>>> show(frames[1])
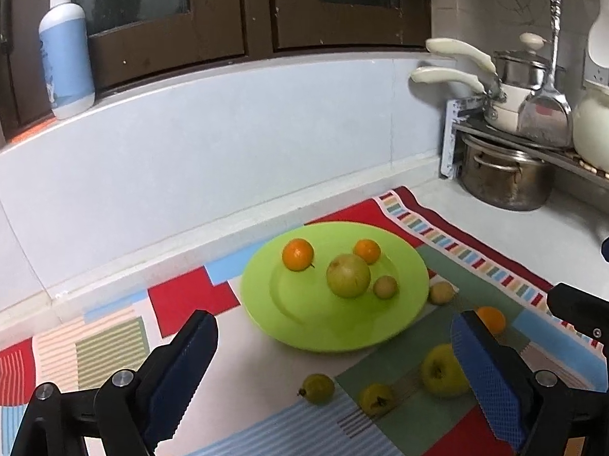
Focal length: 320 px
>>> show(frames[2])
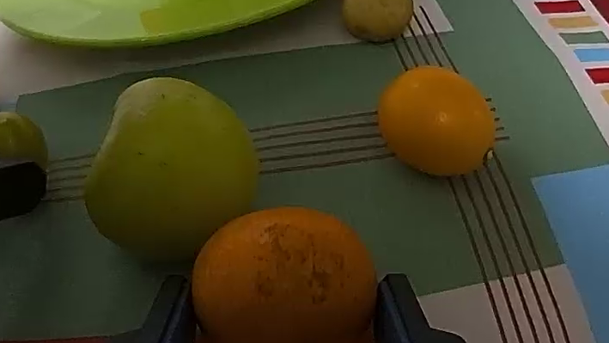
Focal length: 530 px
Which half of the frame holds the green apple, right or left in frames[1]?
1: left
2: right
2
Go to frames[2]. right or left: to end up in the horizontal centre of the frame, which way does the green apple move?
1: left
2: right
2
